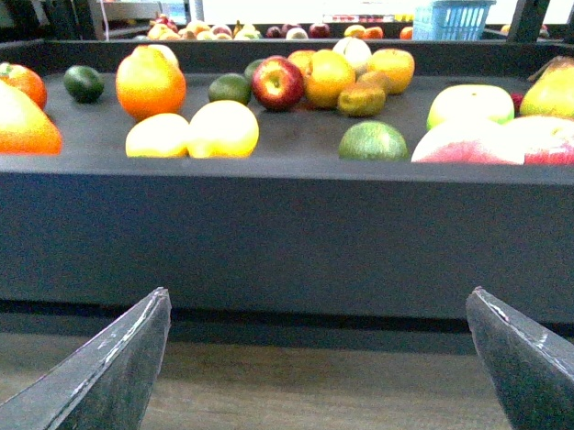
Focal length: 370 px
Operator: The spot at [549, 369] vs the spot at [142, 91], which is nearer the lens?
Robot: the spot at [549, 369]
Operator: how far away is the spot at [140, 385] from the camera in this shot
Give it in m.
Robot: 0.083 metres
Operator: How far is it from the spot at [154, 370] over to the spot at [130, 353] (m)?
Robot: 0.015 metres
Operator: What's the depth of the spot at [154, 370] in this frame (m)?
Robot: 0.090 metres
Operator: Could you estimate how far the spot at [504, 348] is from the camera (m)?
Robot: 0.085 metres
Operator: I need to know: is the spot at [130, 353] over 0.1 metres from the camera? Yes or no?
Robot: no
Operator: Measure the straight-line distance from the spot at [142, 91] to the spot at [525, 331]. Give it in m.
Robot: 0.523 metres
